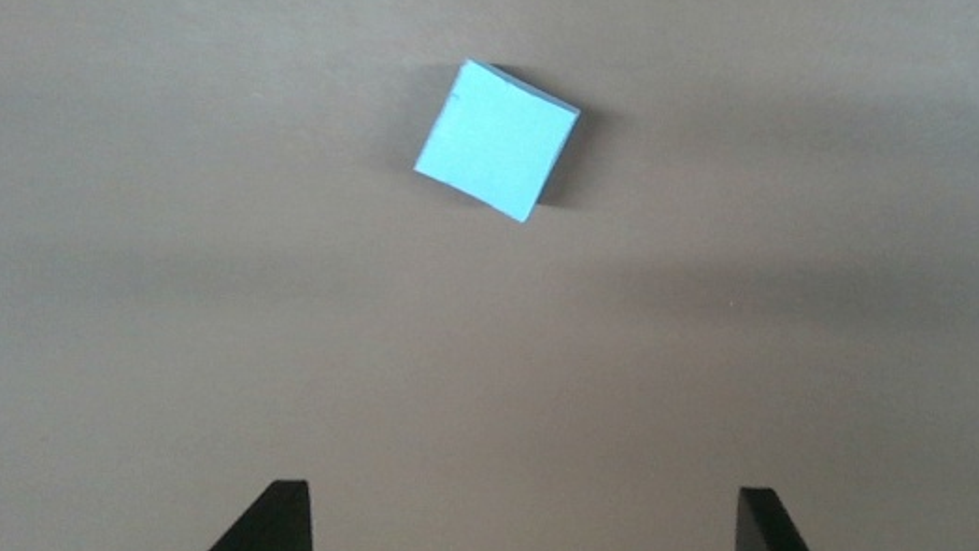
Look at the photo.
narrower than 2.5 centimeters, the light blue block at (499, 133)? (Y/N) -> N
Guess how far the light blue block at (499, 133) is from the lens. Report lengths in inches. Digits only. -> 13.6
